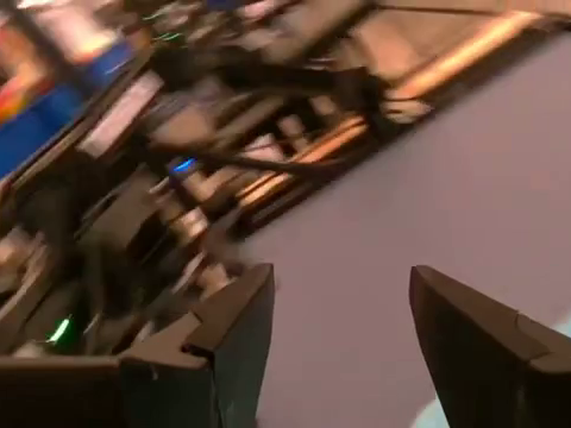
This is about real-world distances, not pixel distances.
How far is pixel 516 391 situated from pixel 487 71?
766 mm

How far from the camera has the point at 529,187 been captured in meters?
0.470

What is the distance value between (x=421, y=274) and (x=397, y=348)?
0.350m

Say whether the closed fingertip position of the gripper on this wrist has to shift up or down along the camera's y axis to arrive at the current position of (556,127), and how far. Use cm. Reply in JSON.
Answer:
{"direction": "up", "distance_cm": 13.9}

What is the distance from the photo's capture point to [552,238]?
15.99 inches

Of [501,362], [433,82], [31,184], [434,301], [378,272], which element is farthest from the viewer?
[433,82]

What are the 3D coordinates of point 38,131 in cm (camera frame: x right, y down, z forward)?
(-76.3, -25.6, 121.9)

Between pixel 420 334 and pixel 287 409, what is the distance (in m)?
0.385

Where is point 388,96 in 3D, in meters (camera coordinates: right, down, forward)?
(0.192, -0.218, 0.708)

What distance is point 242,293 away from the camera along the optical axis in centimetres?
8.4

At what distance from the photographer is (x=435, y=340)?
0.283 ft

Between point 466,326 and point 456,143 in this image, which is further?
point 456,143

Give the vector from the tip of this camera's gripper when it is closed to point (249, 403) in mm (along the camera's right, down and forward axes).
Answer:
(-23, 20, -29)

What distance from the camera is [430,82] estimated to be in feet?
2.295

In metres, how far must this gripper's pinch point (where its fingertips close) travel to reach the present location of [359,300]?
0.395

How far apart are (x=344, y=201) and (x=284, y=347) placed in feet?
0.879

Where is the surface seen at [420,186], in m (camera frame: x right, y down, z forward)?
(0.206, -0.043, 0.578)

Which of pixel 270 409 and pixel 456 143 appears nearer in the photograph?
pixel 270 409

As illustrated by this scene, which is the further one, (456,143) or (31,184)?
(456,143)

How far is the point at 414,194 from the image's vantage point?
0.572 m

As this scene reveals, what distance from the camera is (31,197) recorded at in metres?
0.335

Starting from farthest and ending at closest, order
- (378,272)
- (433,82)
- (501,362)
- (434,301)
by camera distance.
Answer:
(433,82), (378,272), (434,301), (501,362)

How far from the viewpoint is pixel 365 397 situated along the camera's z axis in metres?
0.391

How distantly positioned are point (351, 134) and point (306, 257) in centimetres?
25.9

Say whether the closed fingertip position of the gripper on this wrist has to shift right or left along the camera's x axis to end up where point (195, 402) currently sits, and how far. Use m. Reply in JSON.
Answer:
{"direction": "left", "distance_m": 0.027}

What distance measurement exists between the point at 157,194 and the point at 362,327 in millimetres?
280

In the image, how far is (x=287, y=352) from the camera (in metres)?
0.486
